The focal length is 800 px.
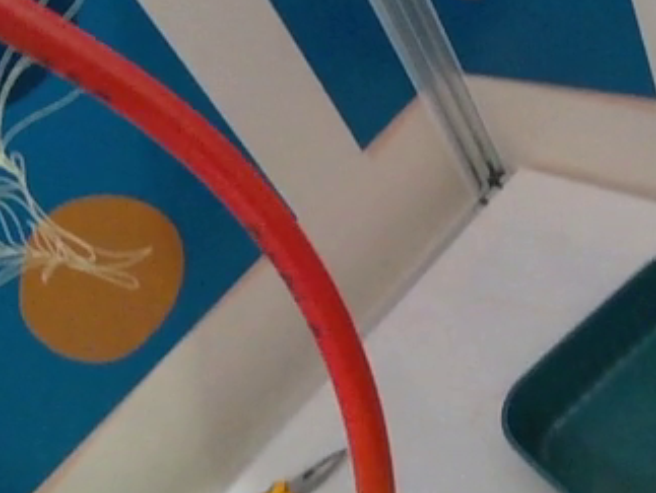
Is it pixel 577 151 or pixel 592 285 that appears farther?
pixel 577 151

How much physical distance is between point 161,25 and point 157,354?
315mm

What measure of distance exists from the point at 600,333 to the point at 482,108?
1.156 ft

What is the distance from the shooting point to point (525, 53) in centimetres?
80.5

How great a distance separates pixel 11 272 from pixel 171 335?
17.3 centimetres

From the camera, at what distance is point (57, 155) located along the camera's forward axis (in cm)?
70.1

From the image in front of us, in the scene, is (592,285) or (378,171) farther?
(378,171)

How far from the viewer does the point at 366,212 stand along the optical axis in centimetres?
92.2

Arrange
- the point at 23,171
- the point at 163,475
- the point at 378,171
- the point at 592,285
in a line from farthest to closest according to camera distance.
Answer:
the point at 378,171 > the point at 163,475 > the point at 592,285 > the point at 23,171

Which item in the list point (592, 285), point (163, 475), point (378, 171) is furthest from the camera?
point (378, 171)

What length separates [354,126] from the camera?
882mm

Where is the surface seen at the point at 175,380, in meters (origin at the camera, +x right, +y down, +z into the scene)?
(-0.156, 0.139, 0.825)

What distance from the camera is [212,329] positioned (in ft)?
2.747

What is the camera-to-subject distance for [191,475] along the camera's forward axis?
867 mm

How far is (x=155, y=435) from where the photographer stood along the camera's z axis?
32.53 inches

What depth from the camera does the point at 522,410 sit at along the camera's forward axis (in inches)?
25.62

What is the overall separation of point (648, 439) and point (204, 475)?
1.568 feet

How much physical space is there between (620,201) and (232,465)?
51.2 cm

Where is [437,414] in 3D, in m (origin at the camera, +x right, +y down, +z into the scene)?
(0.105, 0.162, 0.755)

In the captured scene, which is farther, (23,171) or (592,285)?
(592,285)

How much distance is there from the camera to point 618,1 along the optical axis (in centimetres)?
66.7

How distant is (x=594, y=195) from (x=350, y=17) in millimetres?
322

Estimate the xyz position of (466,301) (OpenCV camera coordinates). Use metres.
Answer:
(0.147, 0.059, 0.841)
